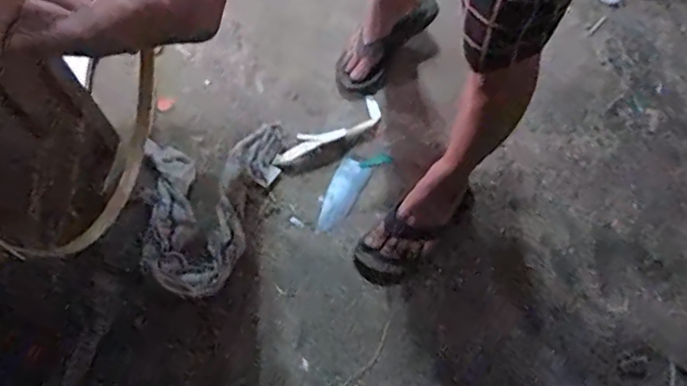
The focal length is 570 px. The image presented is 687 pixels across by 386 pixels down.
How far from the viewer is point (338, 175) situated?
3.707ft

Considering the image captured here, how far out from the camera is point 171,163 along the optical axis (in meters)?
1.123

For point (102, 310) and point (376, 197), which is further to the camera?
point (376, 197)

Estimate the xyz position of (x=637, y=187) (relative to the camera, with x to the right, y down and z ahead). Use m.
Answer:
(0.574, -0.011, 1.109)

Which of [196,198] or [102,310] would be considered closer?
[102,310]

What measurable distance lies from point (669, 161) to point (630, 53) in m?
0.254

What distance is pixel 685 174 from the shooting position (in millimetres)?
1152

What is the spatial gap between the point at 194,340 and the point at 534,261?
2.090 feet

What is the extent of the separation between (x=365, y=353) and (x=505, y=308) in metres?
0.271

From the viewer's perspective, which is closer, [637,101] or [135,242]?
[135,242]

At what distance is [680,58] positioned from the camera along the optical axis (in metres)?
1.248

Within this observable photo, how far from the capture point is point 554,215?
3.603ft

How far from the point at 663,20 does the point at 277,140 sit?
92.5 cm

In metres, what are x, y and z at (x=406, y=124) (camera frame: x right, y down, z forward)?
(0.130, -0.140, 1.169)

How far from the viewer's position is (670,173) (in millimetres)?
1142

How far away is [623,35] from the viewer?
1.250 metres

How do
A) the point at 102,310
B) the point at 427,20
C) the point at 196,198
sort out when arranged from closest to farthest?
the point at 102,310 < the point at 196,198 < the point at 427,20

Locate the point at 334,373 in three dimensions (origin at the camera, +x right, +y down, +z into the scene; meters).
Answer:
(-0.015, 0.305, 0.961)

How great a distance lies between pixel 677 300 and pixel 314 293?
0.677 m

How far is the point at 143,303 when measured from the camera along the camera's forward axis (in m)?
0.998

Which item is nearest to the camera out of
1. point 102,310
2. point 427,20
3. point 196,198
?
point 102,310

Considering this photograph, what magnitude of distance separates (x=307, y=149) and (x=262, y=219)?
0.567 ft

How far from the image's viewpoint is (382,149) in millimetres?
1145
